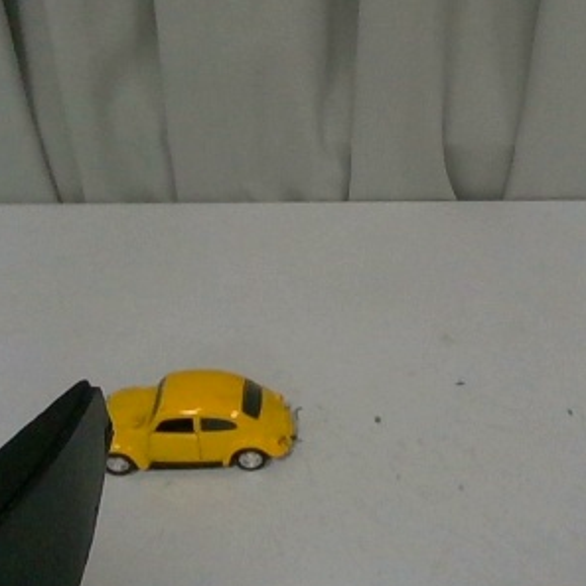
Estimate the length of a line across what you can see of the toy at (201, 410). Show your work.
Actual span ≈ 4.7 cm
Endpoints: (200, 369), (203, 464)
Apparent span = √((203 − 200)² + (464 − 369)²) = 95 px
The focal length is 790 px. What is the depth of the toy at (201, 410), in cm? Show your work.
Depth = focal length × actual span / apparent span = 790 × 4.7 / 95 = 39.1 cm
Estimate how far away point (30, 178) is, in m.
0.607
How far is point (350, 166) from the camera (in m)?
0.598
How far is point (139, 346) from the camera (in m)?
0.527
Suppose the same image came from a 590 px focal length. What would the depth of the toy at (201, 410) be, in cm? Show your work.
Depth = focal length × actual span / apparent span = 590 × 4.7 / 95 = 29.2 cm
